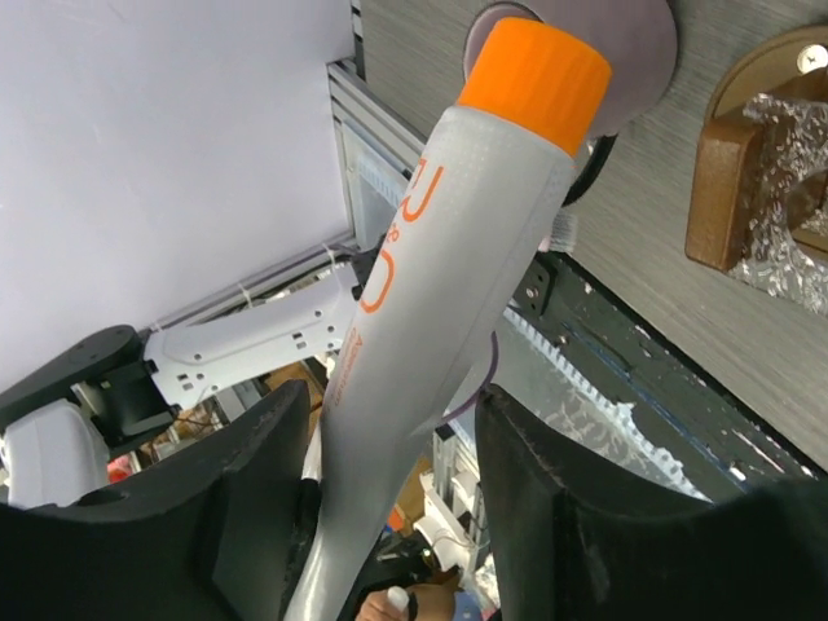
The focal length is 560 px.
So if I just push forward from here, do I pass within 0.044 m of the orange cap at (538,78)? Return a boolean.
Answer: false
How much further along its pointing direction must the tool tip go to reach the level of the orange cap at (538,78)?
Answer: About 21 mm.
